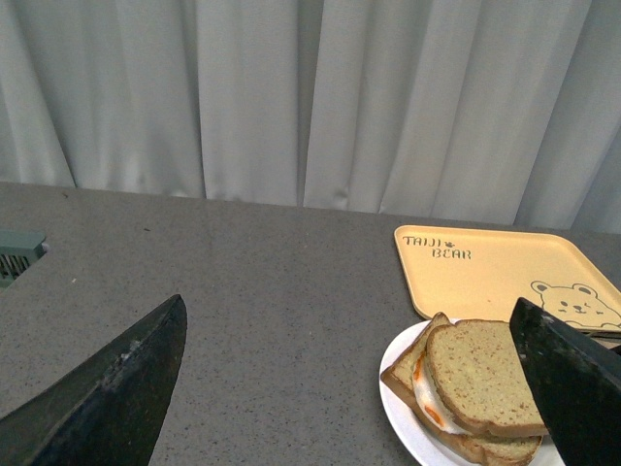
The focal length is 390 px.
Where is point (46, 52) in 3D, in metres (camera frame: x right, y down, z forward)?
(-0.422, -0.297, 0.613)

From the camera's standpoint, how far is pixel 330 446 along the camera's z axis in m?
0.35

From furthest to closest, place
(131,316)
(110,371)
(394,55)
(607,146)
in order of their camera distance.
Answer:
(607,146)
(394,55)
(131,316)
(110,371)

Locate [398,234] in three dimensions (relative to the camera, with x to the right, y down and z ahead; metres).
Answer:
(0.150, -0.007, 0.661)

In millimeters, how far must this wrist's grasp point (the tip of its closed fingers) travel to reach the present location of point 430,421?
306

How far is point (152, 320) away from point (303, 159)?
2.036 ft

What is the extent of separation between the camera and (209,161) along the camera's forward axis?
69.3 cm

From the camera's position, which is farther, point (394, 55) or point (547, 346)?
point (394, 55)

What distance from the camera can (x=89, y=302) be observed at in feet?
1.60

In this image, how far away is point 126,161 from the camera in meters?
0.72

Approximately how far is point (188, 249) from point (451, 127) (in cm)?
45.8

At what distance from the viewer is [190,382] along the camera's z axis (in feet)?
1.30

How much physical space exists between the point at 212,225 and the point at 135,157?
207 mm

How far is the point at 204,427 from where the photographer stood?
35.7 cm

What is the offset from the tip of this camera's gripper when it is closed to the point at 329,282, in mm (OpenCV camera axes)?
(17, 43, 449)

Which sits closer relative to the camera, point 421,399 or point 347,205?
point 421,399

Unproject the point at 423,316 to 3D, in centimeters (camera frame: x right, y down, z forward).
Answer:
(14.5, 9.8, 49.4)

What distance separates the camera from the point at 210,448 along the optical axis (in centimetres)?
34.1

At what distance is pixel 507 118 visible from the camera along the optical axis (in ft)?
2.01

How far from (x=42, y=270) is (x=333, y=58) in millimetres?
513

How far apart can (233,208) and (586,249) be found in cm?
63.1

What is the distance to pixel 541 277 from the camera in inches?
23.35

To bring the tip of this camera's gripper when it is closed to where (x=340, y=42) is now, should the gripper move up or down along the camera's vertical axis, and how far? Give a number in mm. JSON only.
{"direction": "up", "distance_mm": 302}

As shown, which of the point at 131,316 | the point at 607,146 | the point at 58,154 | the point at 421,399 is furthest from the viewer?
the point at 58,154

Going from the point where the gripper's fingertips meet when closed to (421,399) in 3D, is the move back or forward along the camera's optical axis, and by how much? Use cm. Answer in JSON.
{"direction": "forward", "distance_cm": 24.7}

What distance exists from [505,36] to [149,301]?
2.018 ft

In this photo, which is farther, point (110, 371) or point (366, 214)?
point (366, 214)
